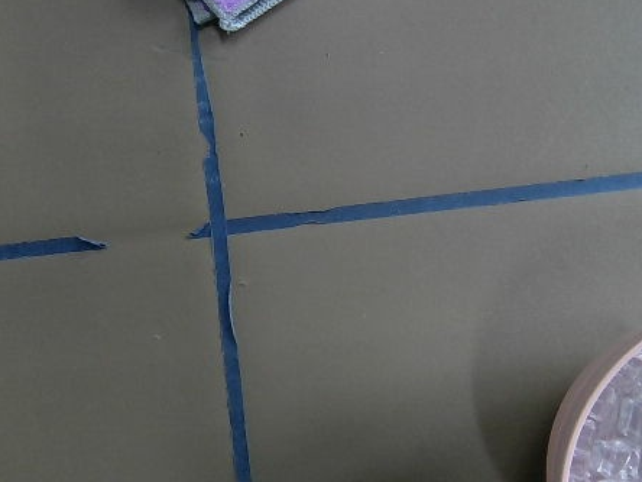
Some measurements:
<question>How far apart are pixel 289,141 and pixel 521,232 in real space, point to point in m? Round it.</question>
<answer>about 0.16 m</answer>
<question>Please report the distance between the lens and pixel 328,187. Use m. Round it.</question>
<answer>about 0.42 m</answer>
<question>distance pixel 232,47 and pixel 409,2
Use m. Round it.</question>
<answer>about 0.12 m</answer>
